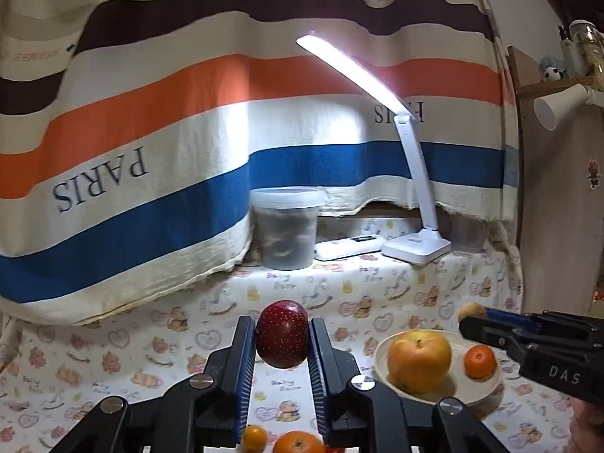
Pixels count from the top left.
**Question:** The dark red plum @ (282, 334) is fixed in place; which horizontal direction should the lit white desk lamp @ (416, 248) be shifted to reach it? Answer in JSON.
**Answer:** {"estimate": "left"}

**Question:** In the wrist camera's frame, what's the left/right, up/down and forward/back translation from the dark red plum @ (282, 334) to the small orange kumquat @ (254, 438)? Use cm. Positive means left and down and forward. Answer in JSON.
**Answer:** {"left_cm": 2.5, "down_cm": 15.8, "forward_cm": 14.3}

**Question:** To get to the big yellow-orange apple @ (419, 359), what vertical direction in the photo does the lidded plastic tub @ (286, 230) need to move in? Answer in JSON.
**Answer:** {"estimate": "down"}

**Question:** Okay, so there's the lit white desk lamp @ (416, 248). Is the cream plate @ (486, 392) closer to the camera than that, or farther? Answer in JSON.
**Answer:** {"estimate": "closer"}

